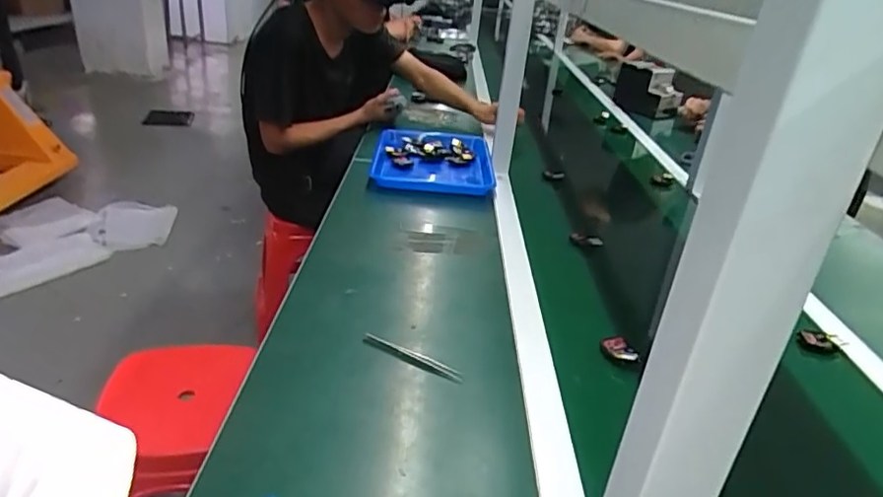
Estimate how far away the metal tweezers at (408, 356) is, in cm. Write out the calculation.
Edges: (364, 335), (461, 378)
Physical size parallel to the image plane: about 12.2 cm
Apparent size = sqrt((461 - 364)^2 + (378 - 335)^2) = 106 px
Focal length: about 580 px
Distance from the camera = focal length * physical size / apparent size = 580 * 12.2 / 106 = 66.8 cm
